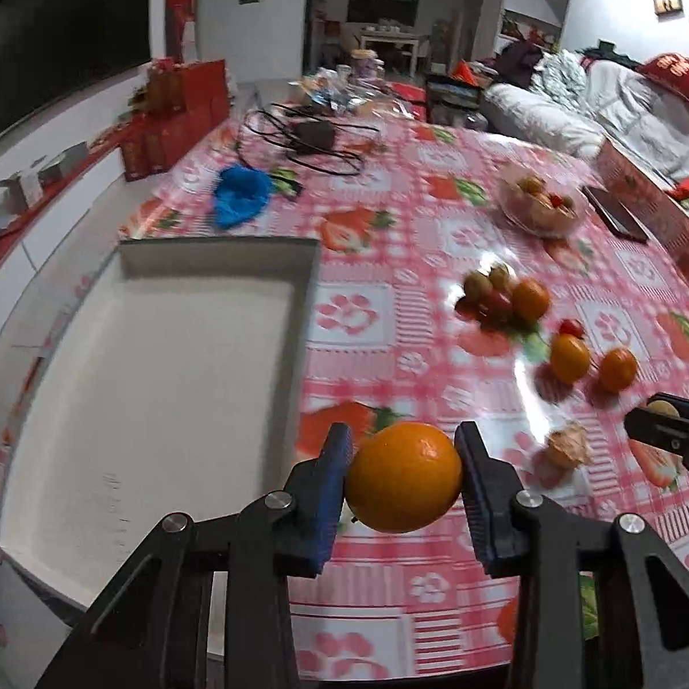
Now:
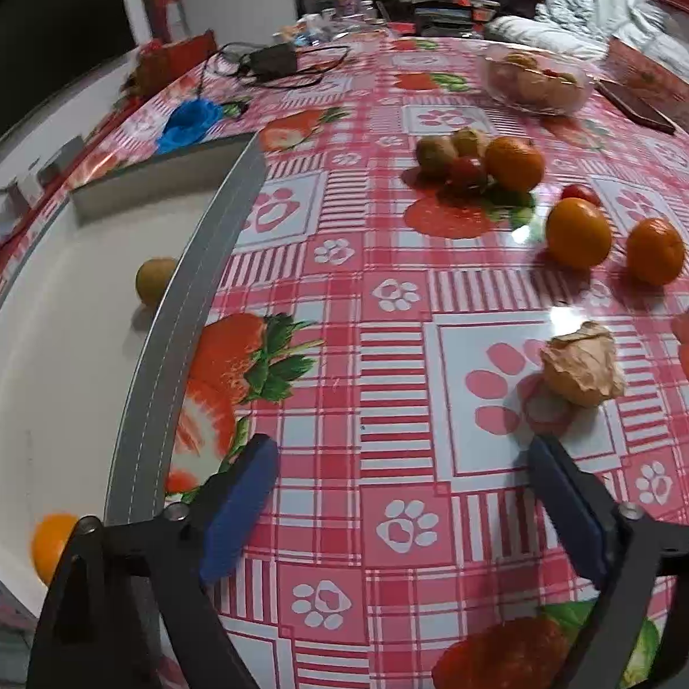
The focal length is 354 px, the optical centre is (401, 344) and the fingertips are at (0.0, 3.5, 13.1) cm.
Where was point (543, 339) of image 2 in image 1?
[546, 429]
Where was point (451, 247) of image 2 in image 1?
[487, 364]
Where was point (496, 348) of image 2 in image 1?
[519, 434]
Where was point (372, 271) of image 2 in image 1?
[440, 380]
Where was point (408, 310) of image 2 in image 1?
[466, 409]
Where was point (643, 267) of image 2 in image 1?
[608, 382]
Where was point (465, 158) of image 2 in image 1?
[497, 292]
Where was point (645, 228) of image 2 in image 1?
[612, 355]
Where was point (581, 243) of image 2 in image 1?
[570, 367]
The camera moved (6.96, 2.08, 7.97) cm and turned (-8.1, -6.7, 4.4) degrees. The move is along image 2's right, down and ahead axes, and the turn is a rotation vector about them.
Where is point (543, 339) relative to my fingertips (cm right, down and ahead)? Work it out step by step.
In image 1: (546, 429)
Lens distortion: too large to triangulate
Depth by eye: about 14.0 cm
Right of the camera: about 5.9 cm
Down from the camera: about -0.2 cm
From the fingertips = (right, down, depth) - fingertips = (5.9, -0.2, 14.0) - (0.0, 3.5, 13.1) = (5.9, -3.7, 0.9) cm
Would closing now pinch that exact spot? no
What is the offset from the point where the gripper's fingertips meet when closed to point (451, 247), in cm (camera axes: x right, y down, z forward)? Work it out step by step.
In image 1: (487, 364)
Lens distortion: small
With the camera's turn undone = (487, 364) rotated by (8.1, 6.7, -4.4) degrees = (532, 305)
Shift in x = 532 - 451 = 81 px
Pixels from centre = 532 - 401 = 131 px
Depth = (focal length * move right - pixels from centre * move ahead) / shift = (354 * 6.96 - 131 * 7.97) / 81 = (2463.84 - 1044.07) / 81 = 1419.77 / 81 = 17.5 cm
Right of the camera = (x - centre x) * depth / focal length = (451 - 401) * 17.5 / 354 = 2.5 cm
Down from the camera = (y - centre y) * depth / focal length = (247 - 344) * 17.5 / 354 = -4.8 cm
From the fingertips = (right, down, depth) - fingertips = (2.5, -4.8, 17.5) - (0.0, 3.5, 13.1) = (2.5, -8.3, 4.4) cm
Would closing now pinch that exact spot? no
